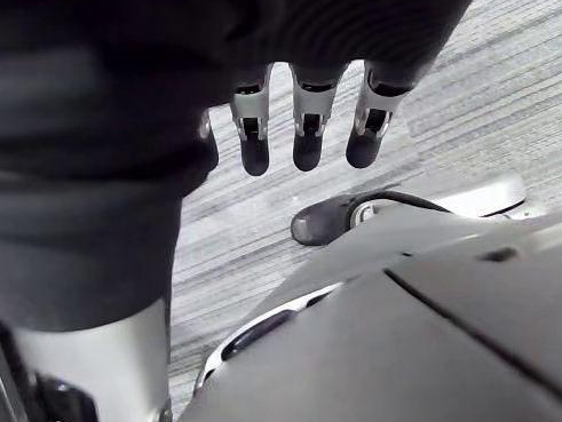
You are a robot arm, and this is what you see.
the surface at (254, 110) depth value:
0.149 meters
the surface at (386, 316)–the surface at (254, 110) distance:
0.100 meters
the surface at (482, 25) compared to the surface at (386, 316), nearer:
The surface at (386, 316)
